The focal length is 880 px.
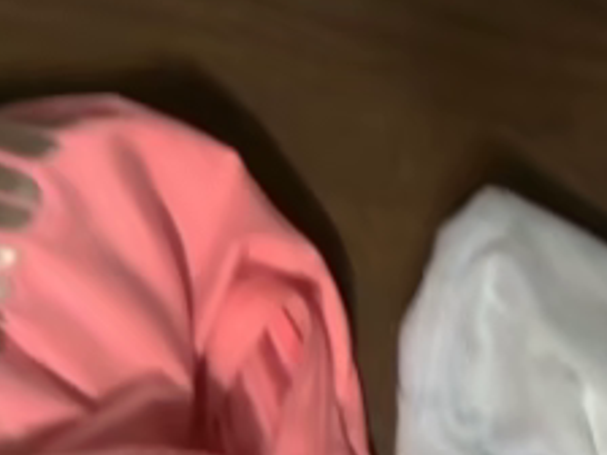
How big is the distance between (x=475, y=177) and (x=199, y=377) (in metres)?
0.114

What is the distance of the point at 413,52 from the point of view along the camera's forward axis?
0.315 metres

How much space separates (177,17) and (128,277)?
0.099 meters

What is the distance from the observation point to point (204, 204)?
11.64 inches

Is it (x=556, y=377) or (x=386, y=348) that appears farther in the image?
(x=386, y=348)

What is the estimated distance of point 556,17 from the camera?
12.10 inches

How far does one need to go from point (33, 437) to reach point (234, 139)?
11.5 centimetres

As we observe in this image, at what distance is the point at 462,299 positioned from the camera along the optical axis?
0.274m

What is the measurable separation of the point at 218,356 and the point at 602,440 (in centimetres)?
12.8

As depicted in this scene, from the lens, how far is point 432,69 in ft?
1.028

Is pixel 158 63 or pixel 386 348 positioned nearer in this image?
pixel 386 348

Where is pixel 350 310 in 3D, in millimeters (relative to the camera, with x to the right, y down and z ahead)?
(17, 29, 308)

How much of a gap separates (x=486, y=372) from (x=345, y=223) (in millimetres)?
73

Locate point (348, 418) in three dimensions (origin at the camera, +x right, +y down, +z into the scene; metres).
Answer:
(0.016, 0.064, 0.298)

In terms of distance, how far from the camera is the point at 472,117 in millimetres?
309

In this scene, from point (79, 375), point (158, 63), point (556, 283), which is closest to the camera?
point (556, 283)

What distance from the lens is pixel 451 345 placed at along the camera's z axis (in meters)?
0.279

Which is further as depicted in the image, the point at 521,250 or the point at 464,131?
the point at 464,131

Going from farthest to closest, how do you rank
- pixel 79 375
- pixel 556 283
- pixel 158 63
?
pixel 158 63 → pixel 79 375 → pixel 556 283

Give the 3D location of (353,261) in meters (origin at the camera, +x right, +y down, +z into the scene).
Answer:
(0.018, 0.012, 0.310)

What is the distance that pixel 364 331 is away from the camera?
307mm

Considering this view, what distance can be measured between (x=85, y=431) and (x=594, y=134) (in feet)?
0.626

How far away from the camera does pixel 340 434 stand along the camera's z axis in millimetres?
293
